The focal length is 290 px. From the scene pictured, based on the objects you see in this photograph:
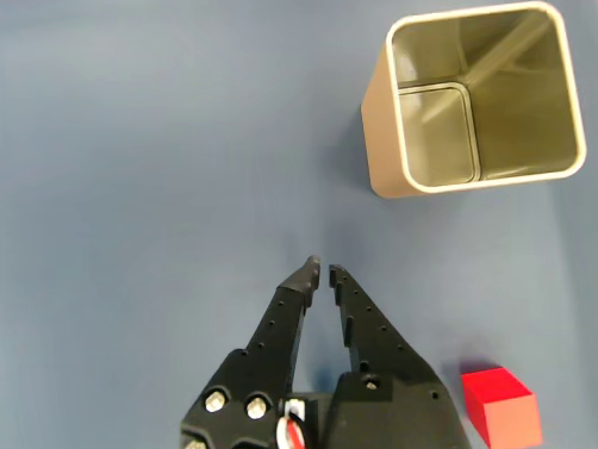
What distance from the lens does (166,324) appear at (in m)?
0.218

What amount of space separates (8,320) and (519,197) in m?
0.378

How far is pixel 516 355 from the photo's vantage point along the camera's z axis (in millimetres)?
194

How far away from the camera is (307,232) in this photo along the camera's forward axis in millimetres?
209

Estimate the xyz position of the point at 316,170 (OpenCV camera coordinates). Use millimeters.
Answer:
(13, -38, 207)

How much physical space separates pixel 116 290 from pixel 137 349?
1.77 inches

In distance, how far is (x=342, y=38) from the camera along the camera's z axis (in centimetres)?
20.3

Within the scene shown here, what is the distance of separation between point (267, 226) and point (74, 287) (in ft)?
0.485

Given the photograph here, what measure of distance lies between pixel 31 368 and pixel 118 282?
0.087 m

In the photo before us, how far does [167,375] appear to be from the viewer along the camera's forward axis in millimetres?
216

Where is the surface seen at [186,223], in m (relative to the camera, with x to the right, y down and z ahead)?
(-0.082, -0.001, 0.217)

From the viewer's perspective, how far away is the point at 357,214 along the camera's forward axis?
20.5cm

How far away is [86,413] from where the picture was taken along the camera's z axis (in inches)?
8.60

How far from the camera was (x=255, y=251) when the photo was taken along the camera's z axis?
8.43 inches

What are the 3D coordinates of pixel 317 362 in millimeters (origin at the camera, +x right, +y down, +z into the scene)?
(13, 93, 206)

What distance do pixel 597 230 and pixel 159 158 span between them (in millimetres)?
313

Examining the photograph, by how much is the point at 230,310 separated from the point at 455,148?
0.194 meters

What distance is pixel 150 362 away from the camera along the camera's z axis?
0.217 metres
